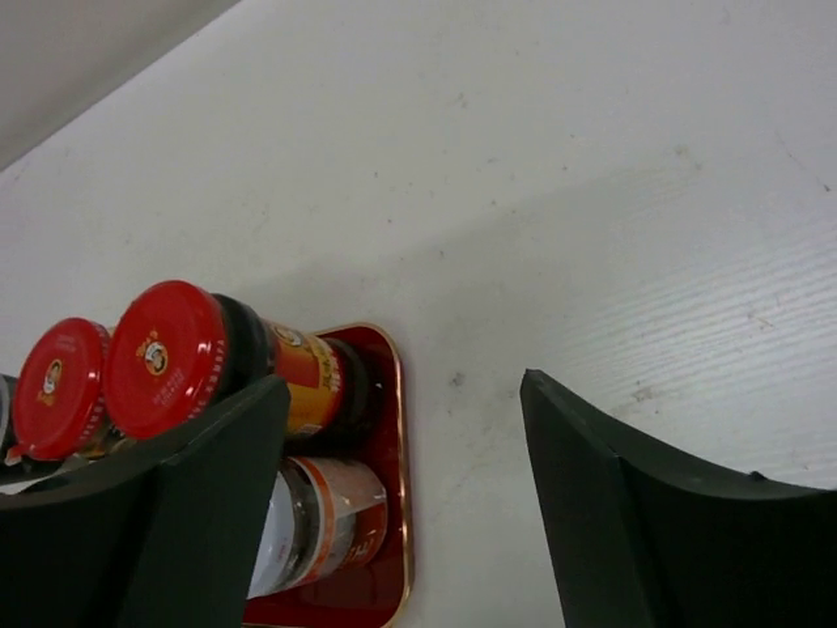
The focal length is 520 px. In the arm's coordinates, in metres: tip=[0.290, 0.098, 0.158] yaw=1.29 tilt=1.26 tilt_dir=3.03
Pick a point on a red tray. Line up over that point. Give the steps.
Red tray: at (368, 595)
Where the gripper would land: (540, 435)
Gap right in the image ≈ -0.100 m
Gap up in the image ≈ -0.080 m
Image right, in the arm's axes = (cos(yaw), sin(yaw)) = (cos(1.29), sin(1.29)) = (0.277, 0.961)
Image up, in the arm's axes = (-sin(yaw), cos(yaw)) = (-0.961, 0.277)
Move = gap right × image right + gap up × image up = -0.100 × (0.277, 0.961) + (-0.080) × (-0.961, 0.277) = (0.049, -0.118) m
Goal = tip + move = (0.290, 0.098) + (0.049, -0.118) = (0.339, -0.020) m
Distance to move = √(0.049² + (-0.118)²) = 0.128 m
Lined up to begin with (within 0.02 m)? 0.128 ≥ 0.02, so no
